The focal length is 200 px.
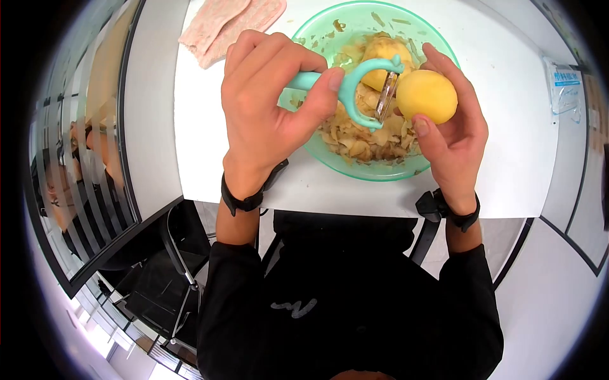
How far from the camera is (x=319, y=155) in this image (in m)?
0.225

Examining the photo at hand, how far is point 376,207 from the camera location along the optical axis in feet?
1.059

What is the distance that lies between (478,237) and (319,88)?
0.362m

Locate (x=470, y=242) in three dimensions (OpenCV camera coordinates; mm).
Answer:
(264, 95, 256)

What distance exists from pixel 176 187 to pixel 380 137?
15.25 inches

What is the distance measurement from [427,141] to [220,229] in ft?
1.060

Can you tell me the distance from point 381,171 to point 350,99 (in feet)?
0.373

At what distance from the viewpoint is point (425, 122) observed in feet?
0.424

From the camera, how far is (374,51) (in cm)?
18.9

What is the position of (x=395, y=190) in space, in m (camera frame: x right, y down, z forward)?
(0.126, 0.004, 0.308)

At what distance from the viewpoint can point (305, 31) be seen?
0.167 metres

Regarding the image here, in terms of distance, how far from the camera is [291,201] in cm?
33.1

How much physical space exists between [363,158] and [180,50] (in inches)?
16.00

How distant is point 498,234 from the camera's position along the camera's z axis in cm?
105.9

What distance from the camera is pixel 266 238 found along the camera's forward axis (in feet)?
3.981

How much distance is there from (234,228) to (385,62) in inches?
11.72

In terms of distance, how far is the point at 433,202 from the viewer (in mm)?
239

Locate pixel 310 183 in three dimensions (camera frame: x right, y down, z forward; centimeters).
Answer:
(-1.5, -0.7, 31.8)
